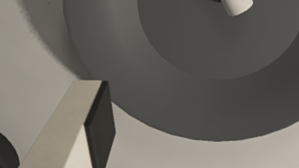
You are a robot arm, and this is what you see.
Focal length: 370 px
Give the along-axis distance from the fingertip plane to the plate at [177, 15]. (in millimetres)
About 167 mm along the axis.

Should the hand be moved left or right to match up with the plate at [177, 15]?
Left!

